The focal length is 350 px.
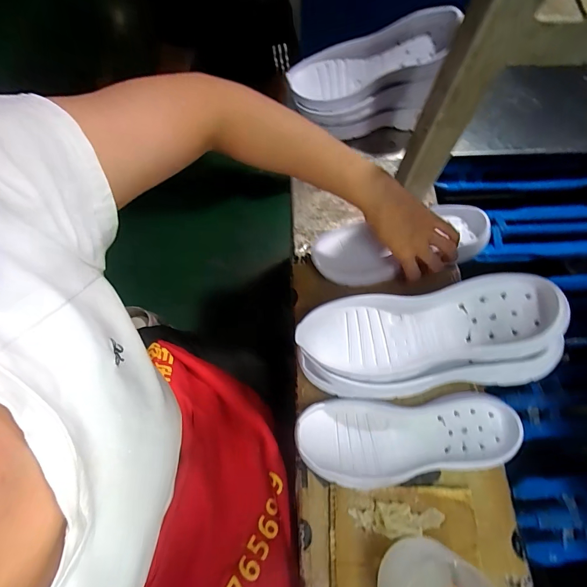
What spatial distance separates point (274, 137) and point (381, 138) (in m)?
0.350

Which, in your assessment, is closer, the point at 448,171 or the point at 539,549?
the point at 539,549

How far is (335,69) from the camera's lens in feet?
1.882

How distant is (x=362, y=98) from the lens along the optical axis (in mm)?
545

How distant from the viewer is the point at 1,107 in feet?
0.671

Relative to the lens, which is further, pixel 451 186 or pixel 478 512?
pixel 451 186

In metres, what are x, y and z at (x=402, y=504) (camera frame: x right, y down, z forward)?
(0.122, 0.236, 0.395)

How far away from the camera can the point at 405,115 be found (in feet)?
1.932

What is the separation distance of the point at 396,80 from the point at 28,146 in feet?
1.628

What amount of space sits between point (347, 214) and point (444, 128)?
8.18 inches

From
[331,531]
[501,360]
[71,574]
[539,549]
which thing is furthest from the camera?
[539,549]

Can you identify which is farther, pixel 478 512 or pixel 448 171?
pixel 448 171

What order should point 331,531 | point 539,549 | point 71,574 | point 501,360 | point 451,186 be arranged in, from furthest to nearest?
point 451,186, point 539,549, point 331,531, point 501,360, point 71,574

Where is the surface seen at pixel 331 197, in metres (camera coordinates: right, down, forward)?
(0.062, -0.156, 0.573)

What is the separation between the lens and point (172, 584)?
396 millimetres

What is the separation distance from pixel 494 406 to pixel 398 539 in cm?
18.8

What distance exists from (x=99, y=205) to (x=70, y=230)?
0.104 ft

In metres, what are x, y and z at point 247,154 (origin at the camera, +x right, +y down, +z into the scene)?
(-0.047, -0.139, 0.354)

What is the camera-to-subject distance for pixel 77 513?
20.2cm

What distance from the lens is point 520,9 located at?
0.267m

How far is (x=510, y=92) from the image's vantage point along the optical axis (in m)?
0.624

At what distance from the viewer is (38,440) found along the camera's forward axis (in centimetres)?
18.7

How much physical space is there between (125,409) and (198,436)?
8.07 inches
